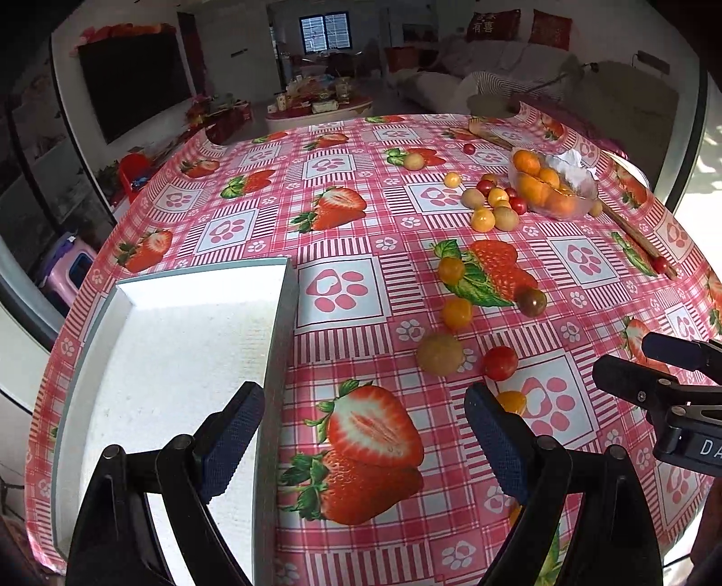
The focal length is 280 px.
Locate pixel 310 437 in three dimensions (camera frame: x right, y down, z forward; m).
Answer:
(-0.031, 0.076, 0.150)

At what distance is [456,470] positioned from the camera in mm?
132

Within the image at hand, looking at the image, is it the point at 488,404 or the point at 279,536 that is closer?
the point at 488,404

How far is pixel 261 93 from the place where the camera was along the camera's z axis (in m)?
3.34

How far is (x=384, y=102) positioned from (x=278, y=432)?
11.251 ft

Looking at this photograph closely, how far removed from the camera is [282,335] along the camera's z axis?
0.566ft

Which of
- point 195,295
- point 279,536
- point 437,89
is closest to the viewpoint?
point 279,536

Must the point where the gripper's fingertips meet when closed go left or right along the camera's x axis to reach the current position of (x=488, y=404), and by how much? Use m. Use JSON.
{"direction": "right", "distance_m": 0.046}

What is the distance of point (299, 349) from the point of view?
0.616 ft

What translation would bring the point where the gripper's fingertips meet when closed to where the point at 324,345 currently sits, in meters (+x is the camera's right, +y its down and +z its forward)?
(-0.026, -0.010, 0.056)

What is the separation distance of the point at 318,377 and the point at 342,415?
30mm

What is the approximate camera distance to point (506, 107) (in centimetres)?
93.9

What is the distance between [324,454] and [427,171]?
0.34m

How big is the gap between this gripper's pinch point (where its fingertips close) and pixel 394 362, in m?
0.05

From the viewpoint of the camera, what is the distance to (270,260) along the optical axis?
197 millimetres

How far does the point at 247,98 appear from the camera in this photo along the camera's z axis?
10.457 feet

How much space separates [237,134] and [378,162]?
3.30 metres

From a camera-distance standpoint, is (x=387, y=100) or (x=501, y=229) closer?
(x=501, y=229)

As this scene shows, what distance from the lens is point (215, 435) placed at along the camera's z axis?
7.3cm

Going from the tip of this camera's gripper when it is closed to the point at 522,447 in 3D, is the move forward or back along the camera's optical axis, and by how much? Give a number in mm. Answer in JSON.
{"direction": "back", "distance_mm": 64}

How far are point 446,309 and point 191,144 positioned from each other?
574mm

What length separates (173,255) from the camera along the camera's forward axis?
27.6cm

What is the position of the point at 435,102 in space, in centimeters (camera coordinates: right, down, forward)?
(52.2, -151.4, 158.9)

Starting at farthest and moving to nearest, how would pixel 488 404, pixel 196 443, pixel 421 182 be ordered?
pixel 421 182 > pixel 488 404 > pixel 196 443

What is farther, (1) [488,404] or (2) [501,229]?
(2) [501,229]

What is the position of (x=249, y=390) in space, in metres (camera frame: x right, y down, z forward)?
(-0.044, 0.032, 0.098)

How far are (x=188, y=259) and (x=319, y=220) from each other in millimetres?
156
